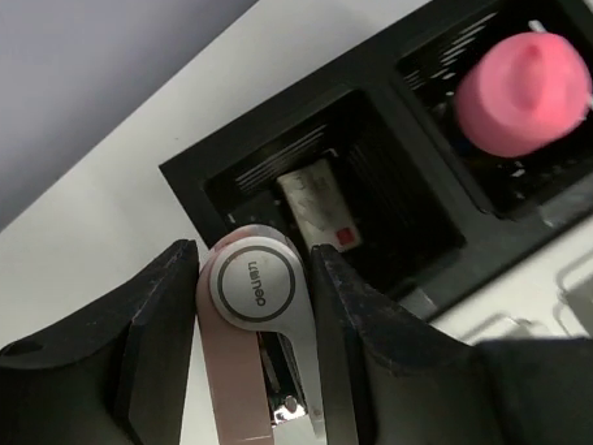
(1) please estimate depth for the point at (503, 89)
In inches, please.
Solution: 7
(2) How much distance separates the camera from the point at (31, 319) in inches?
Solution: 13
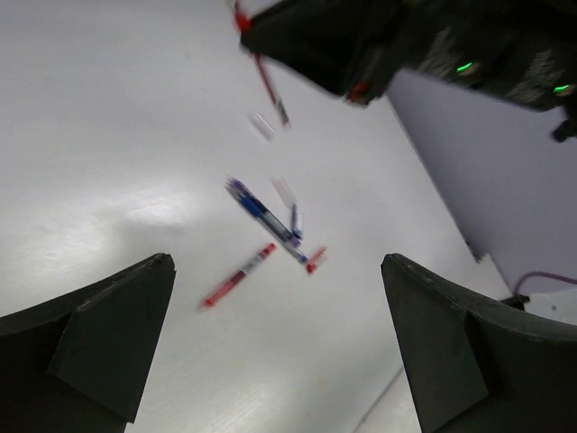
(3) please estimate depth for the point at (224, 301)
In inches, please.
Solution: 14
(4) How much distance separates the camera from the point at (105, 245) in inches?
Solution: 12
